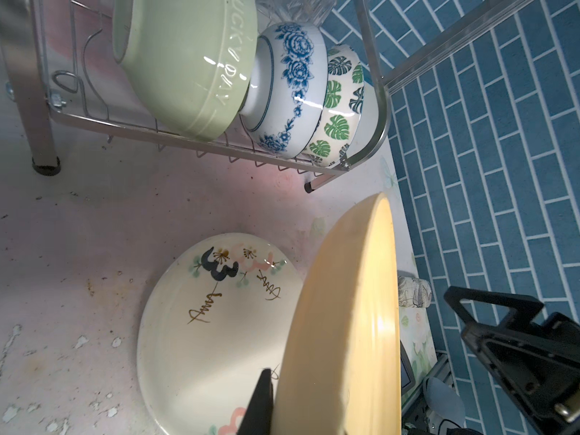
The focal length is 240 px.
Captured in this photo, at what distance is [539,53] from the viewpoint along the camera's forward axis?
0.547 meters

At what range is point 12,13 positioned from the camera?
107 millimetres

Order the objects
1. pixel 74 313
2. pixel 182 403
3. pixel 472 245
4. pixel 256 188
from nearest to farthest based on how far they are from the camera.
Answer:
1. pixel 74 313
2. pixel 182 403
3. pixel 256 188
4. pixel 472 245

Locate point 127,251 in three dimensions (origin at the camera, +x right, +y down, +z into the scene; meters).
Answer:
(-0.148, 0.029, 0.219)

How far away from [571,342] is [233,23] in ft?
1.125

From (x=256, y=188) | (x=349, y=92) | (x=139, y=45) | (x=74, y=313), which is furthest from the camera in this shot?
(x=256, y=188)

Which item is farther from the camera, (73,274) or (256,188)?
(256,188)

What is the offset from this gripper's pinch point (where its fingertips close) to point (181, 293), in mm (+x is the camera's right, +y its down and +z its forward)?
(-103, 10, 140)

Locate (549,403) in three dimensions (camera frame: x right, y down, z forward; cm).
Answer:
(18.8, 12.5, 16.7)

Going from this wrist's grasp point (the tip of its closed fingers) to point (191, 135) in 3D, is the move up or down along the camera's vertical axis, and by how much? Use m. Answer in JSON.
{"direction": "up", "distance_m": 0.117}

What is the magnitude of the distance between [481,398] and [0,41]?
0.923m

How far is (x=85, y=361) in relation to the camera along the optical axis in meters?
0.181

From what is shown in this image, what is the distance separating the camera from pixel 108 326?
0.641 feet

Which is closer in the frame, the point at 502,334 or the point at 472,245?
the point at 502,334

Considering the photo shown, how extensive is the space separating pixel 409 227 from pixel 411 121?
289mm

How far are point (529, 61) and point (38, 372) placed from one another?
2.943 feet

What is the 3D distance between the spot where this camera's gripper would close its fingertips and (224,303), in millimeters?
182

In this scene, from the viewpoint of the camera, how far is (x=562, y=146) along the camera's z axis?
0.514 metres

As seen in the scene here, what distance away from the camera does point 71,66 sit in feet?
0.755

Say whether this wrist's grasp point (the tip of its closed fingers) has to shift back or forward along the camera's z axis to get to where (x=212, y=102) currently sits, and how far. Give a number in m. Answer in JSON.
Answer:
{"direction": "forward", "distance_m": 0.084}

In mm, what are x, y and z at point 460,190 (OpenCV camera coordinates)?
(439, -62, 640)

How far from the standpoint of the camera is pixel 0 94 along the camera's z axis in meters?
0.193

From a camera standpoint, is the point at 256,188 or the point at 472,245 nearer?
the point at 256,188

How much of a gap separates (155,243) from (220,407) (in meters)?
0.162

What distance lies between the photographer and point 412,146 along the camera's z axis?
28.76 inches

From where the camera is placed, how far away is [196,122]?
0.600 feet

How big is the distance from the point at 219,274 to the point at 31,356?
5.80 inches
